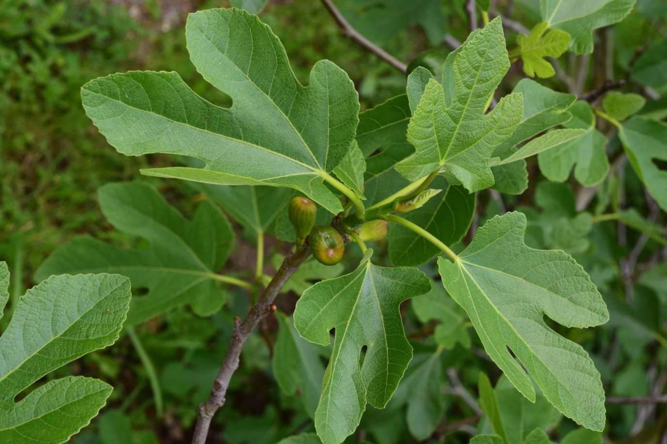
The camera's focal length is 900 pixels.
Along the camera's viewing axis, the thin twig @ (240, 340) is 53 centimeters out.
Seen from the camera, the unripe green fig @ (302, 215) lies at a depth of 52 centimeters.
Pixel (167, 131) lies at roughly 50 centimeters from the camera.
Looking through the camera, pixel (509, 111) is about 48 centimeters away.
